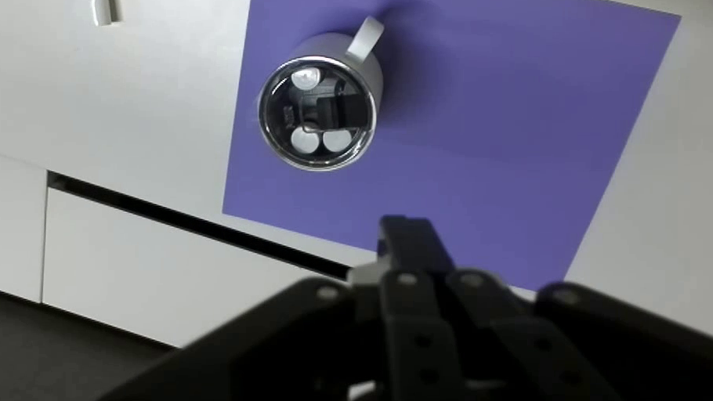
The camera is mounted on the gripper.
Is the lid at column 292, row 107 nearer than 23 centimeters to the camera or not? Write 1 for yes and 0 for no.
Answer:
0
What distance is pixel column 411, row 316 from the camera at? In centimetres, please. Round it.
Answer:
11 centimeters
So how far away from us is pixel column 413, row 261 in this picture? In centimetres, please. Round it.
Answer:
14 centimeters
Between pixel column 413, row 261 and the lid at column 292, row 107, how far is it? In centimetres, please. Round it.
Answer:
29 centimeters
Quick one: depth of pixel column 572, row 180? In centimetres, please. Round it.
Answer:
51 centimeters
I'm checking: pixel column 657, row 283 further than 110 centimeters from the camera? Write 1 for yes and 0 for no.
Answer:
0
